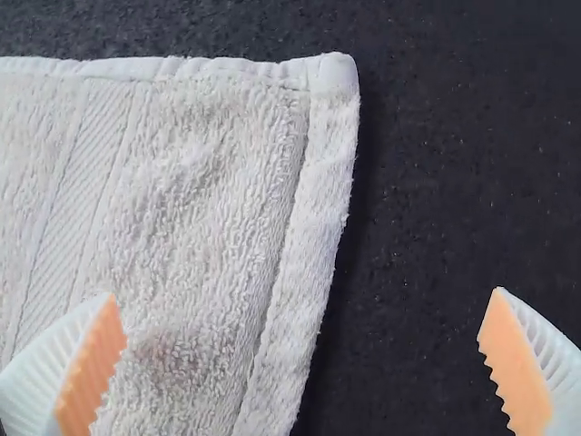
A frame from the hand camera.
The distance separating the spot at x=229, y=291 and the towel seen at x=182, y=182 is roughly 3.3 cm.
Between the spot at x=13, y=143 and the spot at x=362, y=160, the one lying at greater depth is the spot at x=13, y=143.
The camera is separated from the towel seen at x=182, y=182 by 13.2 cm.
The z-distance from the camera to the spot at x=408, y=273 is 12.0 cm.
